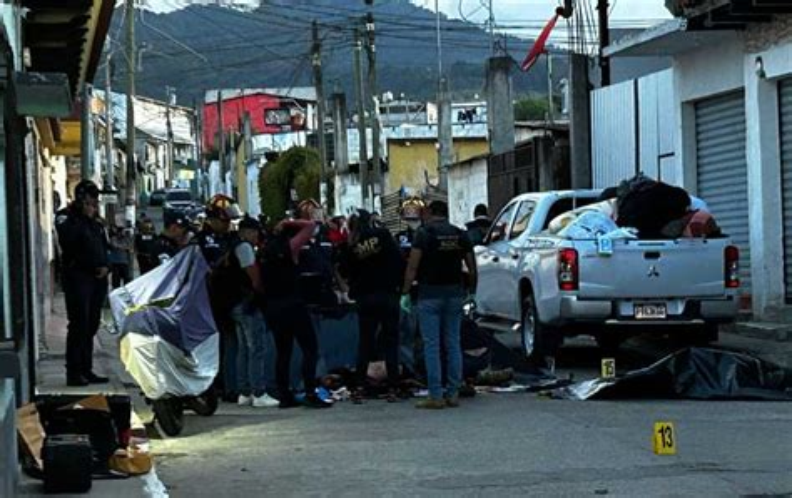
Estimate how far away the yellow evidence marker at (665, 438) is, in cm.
989.1
